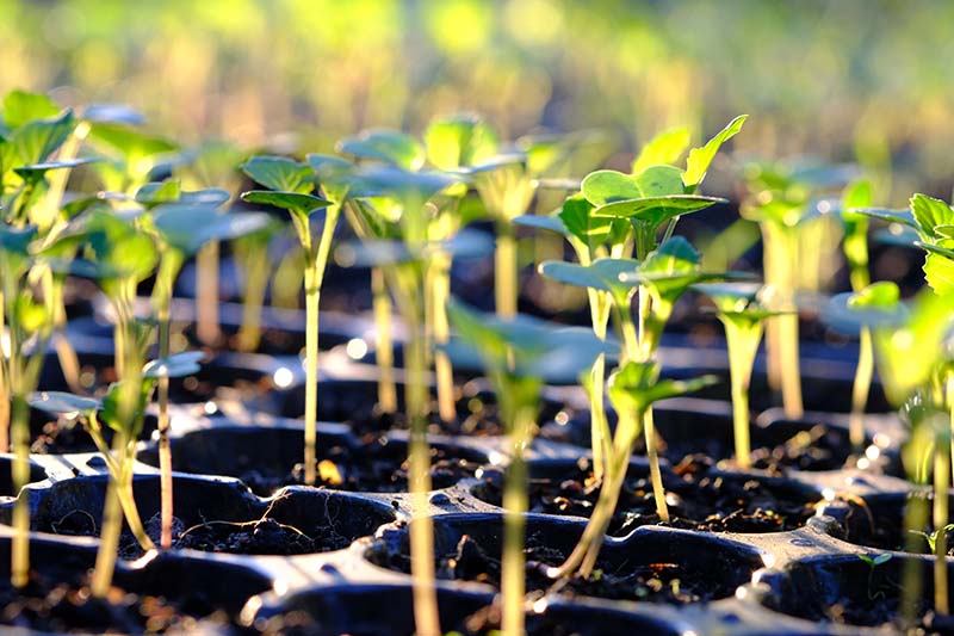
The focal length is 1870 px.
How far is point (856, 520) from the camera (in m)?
0.335
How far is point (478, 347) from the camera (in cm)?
24.0
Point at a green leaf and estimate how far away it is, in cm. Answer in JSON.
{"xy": [520, 346], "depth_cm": 23.6}
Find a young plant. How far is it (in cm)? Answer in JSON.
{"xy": [175, 252], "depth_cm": 26.7}
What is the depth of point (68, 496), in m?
0.314
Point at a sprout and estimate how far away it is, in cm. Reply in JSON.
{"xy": [299, 209], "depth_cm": 30.9}
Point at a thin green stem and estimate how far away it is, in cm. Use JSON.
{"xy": [310, 370], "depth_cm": 32.8}
